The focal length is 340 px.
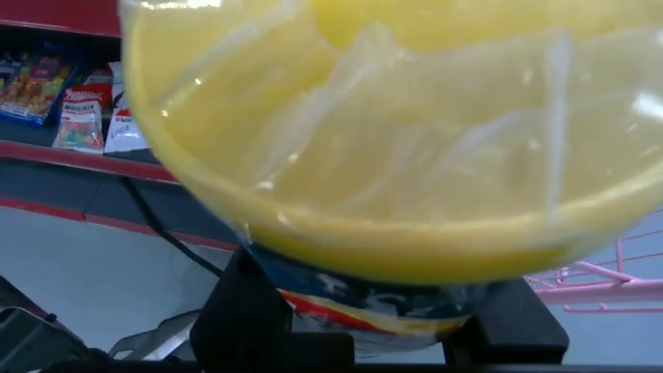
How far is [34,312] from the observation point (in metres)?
0.41

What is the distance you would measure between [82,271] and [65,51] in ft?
2.42

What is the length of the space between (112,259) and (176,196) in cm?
33.1

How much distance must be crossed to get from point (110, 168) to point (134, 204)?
0.42 metres

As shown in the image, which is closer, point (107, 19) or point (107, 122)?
point (107, 19)

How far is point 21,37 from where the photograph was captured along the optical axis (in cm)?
90.4

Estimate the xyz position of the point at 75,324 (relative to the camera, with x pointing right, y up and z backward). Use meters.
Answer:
(-0.838, -0.459, -1.124)

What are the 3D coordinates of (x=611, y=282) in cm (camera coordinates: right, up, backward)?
(31.8, -10.8, -38.1)

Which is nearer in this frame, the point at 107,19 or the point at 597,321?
the point at 107,19

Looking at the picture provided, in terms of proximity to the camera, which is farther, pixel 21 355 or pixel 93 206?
pixel 93 206

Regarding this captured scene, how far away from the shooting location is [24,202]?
1203 millimetres

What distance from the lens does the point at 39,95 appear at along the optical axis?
2.666 ft

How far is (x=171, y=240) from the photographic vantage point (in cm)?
112.2

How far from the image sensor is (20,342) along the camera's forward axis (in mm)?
397

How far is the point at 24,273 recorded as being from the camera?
1202 millimetres

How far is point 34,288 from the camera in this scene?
1180 mm

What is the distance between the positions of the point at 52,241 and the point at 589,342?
1.83 m

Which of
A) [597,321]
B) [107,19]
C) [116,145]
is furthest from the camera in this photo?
[597,321]

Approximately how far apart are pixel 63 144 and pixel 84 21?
543mm

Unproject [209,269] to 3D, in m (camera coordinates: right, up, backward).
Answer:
(-0.393, -0.277, -1.124)

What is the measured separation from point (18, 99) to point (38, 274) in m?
0.70

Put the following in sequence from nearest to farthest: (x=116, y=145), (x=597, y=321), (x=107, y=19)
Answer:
(x=107, y=19)
(x=116, y=145)
(x=597, y=321)

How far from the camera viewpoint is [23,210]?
1282 millimetres
